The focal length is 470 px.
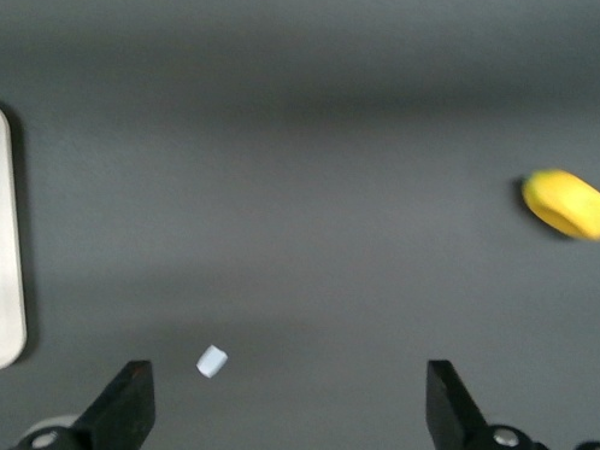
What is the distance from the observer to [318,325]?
1.554 ft

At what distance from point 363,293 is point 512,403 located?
194 mm

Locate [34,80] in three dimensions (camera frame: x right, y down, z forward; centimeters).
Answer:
(-26.0, -14.2, 45.3)

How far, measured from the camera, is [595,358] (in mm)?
470

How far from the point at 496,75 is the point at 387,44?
0.369 ft

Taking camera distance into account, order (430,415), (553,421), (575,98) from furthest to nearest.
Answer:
1. (553,421)
2. (575,98)
3. (430,415)

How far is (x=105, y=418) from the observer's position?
113mm

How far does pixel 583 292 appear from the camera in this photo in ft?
1.520

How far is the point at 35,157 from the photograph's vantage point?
461 millimetres

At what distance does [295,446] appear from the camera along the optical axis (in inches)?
19.15

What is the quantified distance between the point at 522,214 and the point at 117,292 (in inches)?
16.27

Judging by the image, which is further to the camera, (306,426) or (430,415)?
(306,426)

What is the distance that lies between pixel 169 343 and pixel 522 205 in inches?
14.99

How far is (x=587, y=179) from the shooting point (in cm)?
45.2

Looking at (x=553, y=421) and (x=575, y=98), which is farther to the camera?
(x=553, y=421)

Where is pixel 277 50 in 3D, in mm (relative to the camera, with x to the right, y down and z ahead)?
(-22, -170, 447)

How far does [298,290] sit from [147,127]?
0.219m

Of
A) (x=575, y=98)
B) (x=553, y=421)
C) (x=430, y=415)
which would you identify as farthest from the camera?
(x=553, y=421)

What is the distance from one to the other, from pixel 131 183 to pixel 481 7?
15.14 inches

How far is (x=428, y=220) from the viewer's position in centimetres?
45.9

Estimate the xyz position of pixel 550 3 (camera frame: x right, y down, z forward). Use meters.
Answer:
(0.246, -0.218, 0.439)

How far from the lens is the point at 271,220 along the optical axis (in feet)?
1.514

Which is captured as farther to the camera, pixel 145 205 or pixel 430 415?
pixel 145 205
